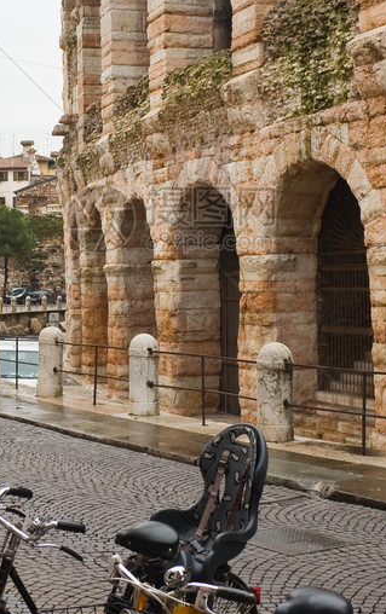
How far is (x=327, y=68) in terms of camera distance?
42.6 feet

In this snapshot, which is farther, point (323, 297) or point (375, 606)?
point (323, 297)

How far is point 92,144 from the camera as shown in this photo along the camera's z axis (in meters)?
21.8

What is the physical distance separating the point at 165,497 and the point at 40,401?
8.02 m

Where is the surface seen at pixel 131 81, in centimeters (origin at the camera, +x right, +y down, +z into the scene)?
(-127, -464, 2016)

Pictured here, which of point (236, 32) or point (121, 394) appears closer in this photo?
point (236, 32)

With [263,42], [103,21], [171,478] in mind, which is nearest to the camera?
[171,478]

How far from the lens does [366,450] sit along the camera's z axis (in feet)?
38.6

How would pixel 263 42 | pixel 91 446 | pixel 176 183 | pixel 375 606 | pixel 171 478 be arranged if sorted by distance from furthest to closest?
pixel 176 183, pixel 263 42, pixel 91 446, pixel 171 478, pixel 375 606

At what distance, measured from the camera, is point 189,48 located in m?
17.3

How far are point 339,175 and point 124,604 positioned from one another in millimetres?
11486

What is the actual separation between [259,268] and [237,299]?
2.81m

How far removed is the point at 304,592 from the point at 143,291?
17.2 m

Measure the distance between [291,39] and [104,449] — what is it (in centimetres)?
621

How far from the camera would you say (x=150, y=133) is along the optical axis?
57.9ft

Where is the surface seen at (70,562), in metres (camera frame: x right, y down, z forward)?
(-0.79, 1.65, 6.59)

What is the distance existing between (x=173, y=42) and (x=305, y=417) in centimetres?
701

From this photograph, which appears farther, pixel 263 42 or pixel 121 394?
pixel 121 394

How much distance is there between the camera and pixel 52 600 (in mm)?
5849

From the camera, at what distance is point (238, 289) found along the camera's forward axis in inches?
676

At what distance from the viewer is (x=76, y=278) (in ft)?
82.4

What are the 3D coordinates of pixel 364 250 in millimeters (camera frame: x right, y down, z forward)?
(2461, -812, 14307)

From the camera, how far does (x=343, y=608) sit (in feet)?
10.1
